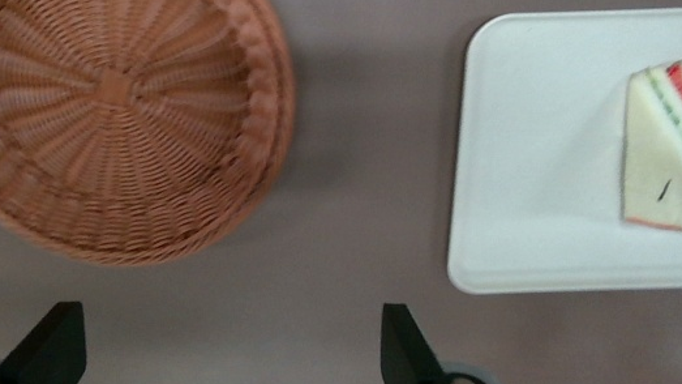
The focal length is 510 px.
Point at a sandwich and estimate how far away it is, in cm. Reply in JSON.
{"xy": [656, 148], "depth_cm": 42.0}
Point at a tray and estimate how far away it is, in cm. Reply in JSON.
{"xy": [532, 156], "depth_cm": 45.7}
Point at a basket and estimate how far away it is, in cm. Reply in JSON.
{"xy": [103, 77], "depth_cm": 42.3}
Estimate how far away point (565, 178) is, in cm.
46.4
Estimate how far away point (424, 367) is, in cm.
11.4
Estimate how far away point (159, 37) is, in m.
0.411
